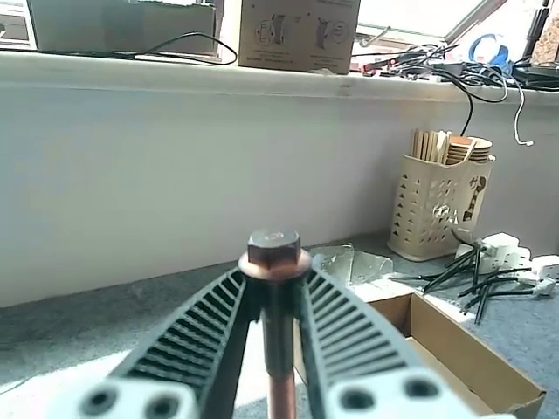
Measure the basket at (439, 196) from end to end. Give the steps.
Physical size ≈ 15.0 cm
Endpoints: (431, 258), (446, 166)
Size in pixels = √((446 - 431)² + (258 - 166)²) = 93 px
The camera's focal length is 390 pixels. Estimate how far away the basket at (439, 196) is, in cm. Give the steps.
Distance from the camera = focal length · physical size / size in pixels = 390 · 15.0 / 93 = 62.9 cm
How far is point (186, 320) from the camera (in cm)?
10.0
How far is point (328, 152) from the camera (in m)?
0.597
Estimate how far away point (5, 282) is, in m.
0.433
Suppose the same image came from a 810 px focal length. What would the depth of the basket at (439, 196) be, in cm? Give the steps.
Distance from the camera = focal length · physical size / size in pixels = 810 · 15.0 / 93 = 130.6 cm
